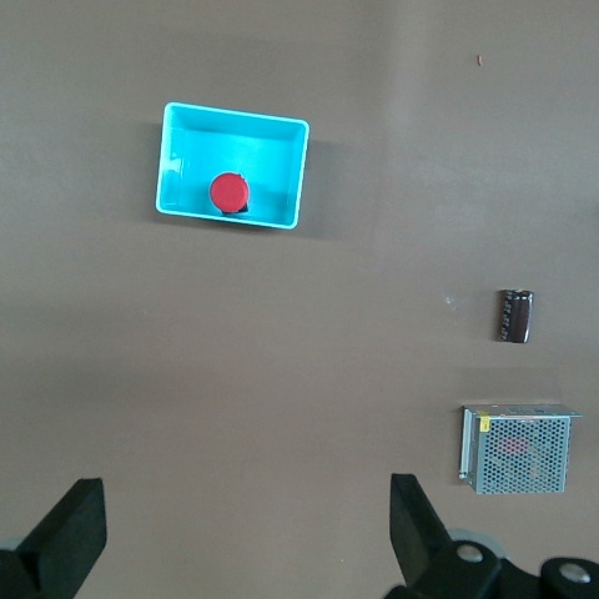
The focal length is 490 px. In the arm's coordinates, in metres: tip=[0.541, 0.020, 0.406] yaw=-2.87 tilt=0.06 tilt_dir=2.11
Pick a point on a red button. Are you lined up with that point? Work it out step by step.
Red button: pixel (228, 187)
Where the gripper would land: (266, 306)
Offset right in the image: about -0.032 m
Offset up in the image: about 0.130 m
Image right, in the arm's axes = (cos(yaw), sin(yaw)) = (cos(-2.87), sin(-2.87)) = (-0.963, -0.268)
Image up, in the arm's axes = (-sin(yaw), cos(yaw)) = (0.268, -0.963)
Move = offset right * image right + offset up * image up = -0.032 * (-0.963, -0.268) + 0.130 * (0.268, -0.963) = (0.066, -0.117) m
New position = tip + move = (0.541, 0.020) + (0.066, -0.117) = (0.607, -0.097) m
Distance to move = sqrt(0.066^2 + (-0.117)^2) = 0.134 m
Lined up (within 0.02 m)? 0.134 >= 0.02, so no
